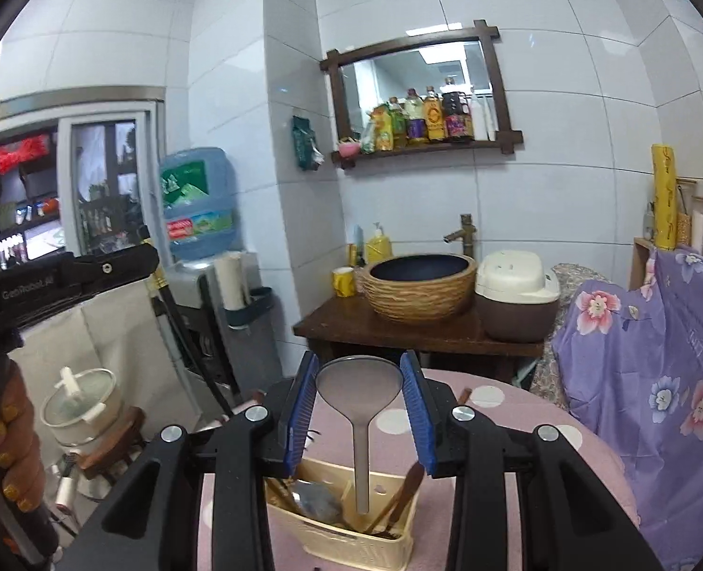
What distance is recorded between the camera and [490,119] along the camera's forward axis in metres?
0.833

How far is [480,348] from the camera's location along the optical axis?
698mm

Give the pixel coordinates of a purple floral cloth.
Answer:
(651, 382)

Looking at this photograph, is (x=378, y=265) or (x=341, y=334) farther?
(x=378, y=265)

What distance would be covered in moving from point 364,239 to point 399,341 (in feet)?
1.941

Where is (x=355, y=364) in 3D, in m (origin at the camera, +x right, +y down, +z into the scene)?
(0.002, 0.035, 0.127)

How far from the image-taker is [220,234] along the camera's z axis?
91.0 centimetres

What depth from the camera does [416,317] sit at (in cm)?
81.6

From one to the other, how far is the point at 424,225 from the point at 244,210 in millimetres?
697

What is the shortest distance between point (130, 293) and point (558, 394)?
4.683 ft

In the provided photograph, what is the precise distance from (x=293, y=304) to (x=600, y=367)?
986 millimetres

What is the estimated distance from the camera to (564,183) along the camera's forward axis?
0.819 metres

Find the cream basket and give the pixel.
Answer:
(349, 547)

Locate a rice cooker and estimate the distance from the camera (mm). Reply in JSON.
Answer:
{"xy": [517, 291], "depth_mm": 595}

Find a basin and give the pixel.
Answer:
(422, 282)

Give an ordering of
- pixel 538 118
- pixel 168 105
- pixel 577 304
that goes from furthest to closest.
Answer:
pixel 168 105 > pixel 538 118 > pixel 577 304

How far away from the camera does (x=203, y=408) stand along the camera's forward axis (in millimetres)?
1106

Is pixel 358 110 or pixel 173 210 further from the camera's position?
pixel 358 110

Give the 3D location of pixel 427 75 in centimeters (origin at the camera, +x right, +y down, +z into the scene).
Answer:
(29.8, -84.0, 91.1)

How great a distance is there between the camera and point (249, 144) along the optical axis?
0.891 metres

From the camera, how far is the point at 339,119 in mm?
1102

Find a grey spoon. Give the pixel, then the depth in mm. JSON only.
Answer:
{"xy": [358, 382], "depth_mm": 122}
